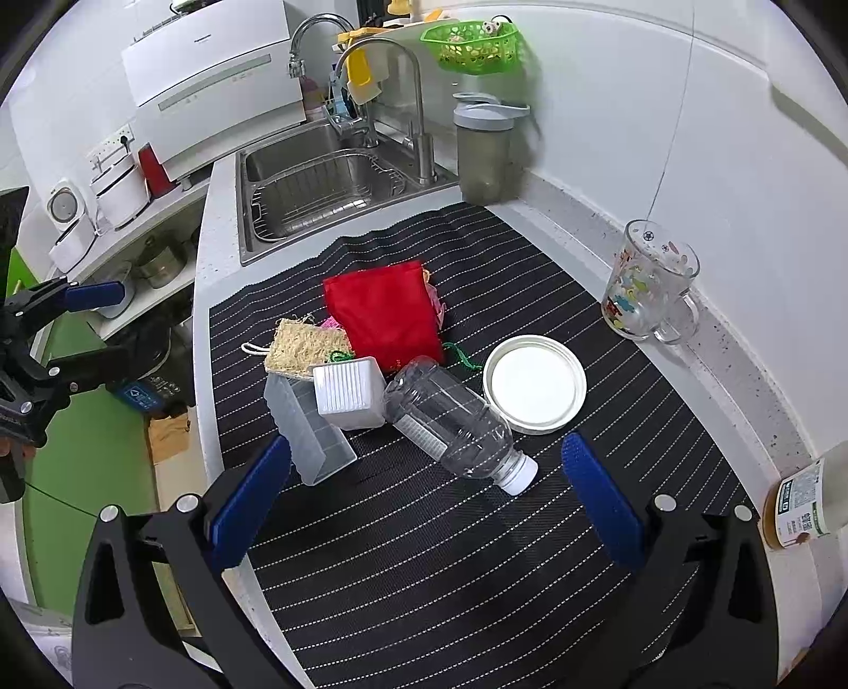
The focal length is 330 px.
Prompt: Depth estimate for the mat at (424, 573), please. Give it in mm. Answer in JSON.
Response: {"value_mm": 204}

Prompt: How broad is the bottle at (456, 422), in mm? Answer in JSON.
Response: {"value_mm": 57}

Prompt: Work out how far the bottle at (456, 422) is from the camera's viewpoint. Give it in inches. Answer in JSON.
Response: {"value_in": 8.9}

